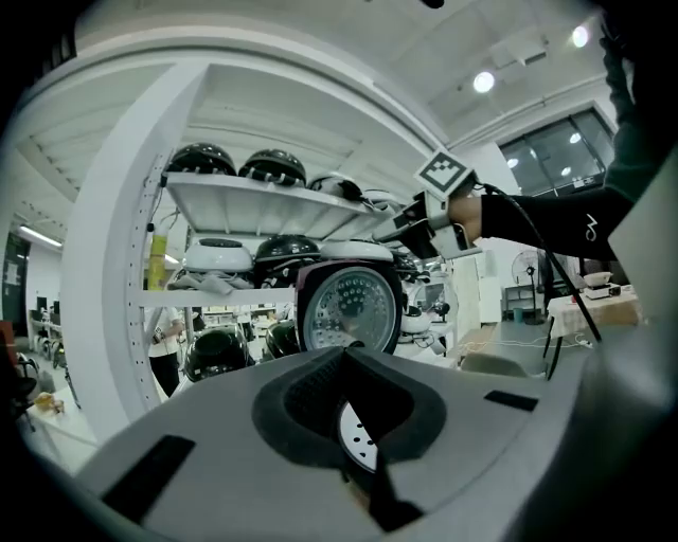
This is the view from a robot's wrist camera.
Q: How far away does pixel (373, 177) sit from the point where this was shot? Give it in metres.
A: Its depth is about 2.032 metres.
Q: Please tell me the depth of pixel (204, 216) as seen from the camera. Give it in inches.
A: Looks like 26.9 inches.
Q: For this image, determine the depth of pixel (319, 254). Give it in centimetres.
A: 69.1 centimetres.
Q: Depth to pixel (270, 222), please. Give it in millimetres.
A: Depth: 901 millimetres.
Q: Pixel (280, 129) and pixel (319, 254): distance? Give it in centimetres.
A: Around 139.4 centimetres, point to point.
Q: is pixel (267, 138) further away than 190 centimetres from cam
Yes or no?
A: No
